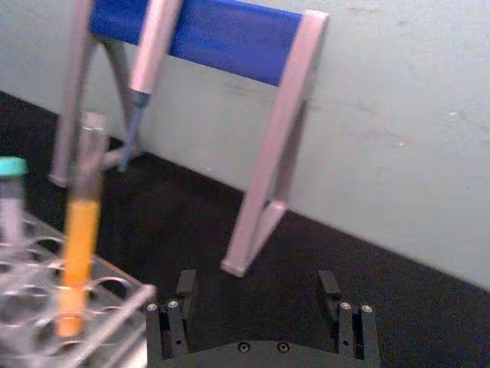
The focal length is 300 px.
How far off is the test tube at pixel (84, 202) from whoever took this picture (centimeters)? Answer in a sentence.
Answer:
In this image, the depth of the test tube at pixel (84, 202) is roughly 21.4 cm.
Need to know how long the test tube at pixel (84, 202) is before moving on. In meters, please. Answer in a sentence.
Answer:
The longest visible dimension of the test tube at pixel (84, 202) is 0.168 m.
